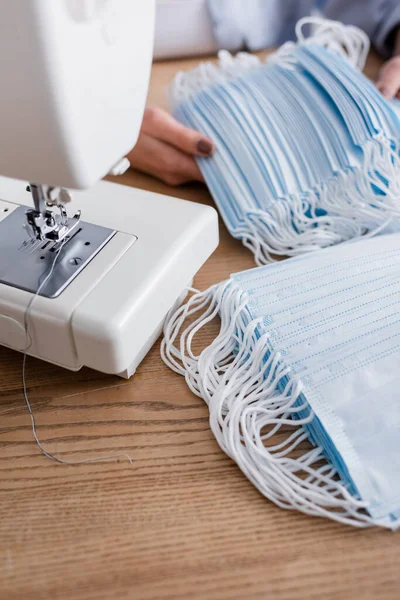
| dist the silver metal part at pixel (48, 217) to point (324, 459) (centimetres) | 27.4 |
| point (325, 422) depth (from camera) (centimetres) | 71.2 |
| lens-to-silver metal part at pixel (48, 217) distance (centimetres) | 75.1 |
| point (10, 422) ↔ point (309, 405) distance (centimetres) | 22.6 |
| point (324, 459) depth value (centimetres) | 71.2 |
